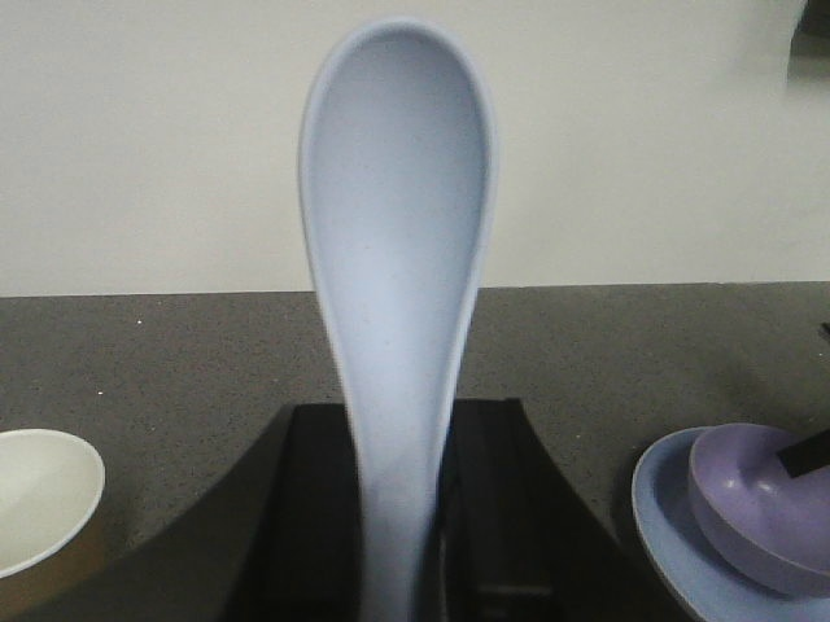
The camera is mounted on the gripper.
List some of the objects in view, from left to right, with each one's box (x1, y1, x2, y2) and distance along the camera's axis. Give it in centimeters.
1. white cup: [0, 429, 106, 619]; 34.6 cm
2. blue plate: [633, 428, 830, 622]; 43.8 cm
3. purple bowl: [689, 424, 830, 597]; 47.9 cm

